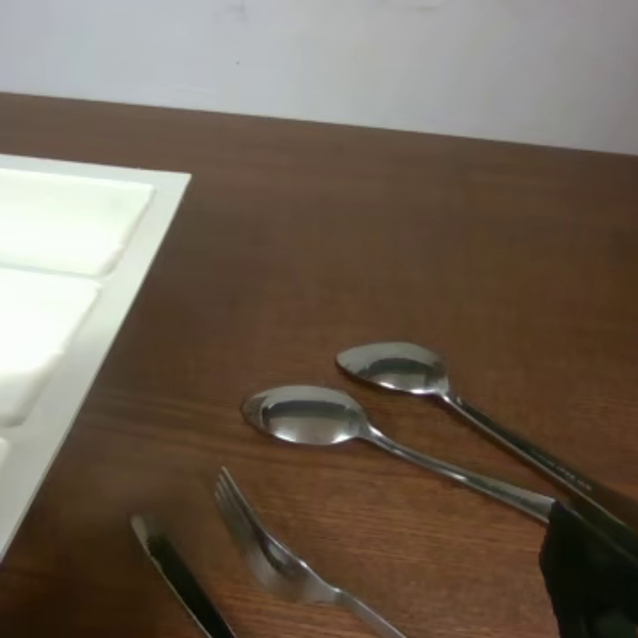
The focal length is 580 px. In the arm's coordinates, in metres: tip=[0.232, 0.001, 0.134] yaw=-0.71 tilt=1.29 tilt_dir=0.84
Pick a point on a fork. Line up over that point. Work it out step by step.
Fork: at (286, 559)
Going straight down, the gripper lands: below the picture
Error right in the picture ≈ 0.019 m
Error up in the picture ≈ 0.067 m
Picture right, in the arm's axes = (cos(yaw), sin(yaw)) = (cos(-0.71), sin(-0.71)) = (0.758, -0.652)
Picture up, in the arm's axes = (-sin(yaw), cos(yaw)) = (0.652, 0.758)
Move = error right × picture right + error up × picture up = 0.019 × (0.758, -0.652) + 0.067 × (0.652, 0.758) = (0.058, 0.038) m
Goal = tip + move = (0.232, 0.001) + (0.058, 0.038) = (0.290, 0.039) m
Distance to move = √(0.058² + 0.038²) = 0.069 m
Lined up before moving (within 0.02 m)? 0.069 ≥ 0.02, so no
